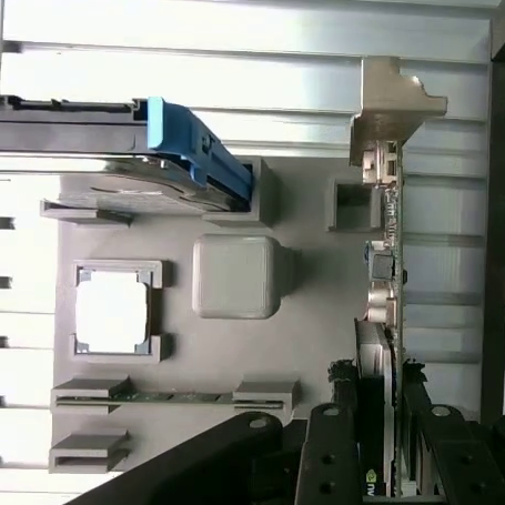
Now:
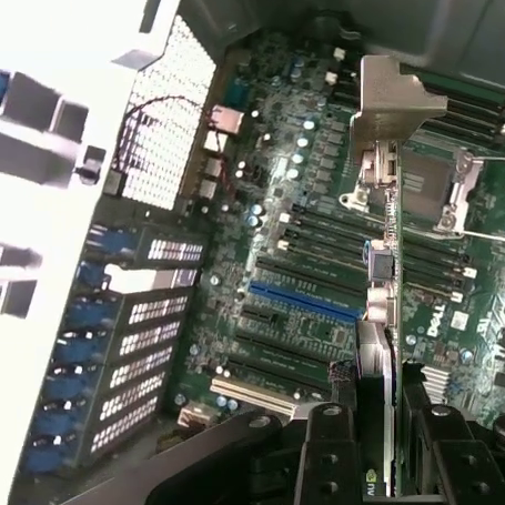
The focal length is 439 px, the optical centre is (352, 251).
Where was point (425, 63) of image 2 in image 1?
out of view
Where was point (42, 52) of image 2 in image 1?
[237, 125]
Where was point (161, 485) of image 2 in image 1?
on the gripper
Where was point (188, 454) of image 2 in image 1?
on the gripper
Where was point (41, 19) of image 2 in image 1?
[224, 83]
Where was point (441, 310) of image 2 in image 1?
out of view
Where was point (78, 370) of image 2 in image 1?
out of view
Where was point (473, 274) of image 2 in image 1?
out of view
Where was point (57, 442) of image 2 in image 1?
out of view
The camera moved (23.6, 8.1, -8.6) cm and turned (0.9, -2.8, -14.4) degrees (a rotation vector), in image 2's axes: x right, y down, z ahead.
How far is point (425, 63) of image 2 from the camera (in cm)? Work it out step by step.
In image 1: out of view, so can't triangulate
Depth ≈ 34.8 cm
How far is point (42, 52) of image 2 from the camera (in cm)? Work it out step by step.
In image 1: (237, 125)
Lens distortion: too large to triangulate
Depth ≈ 38.4 cm
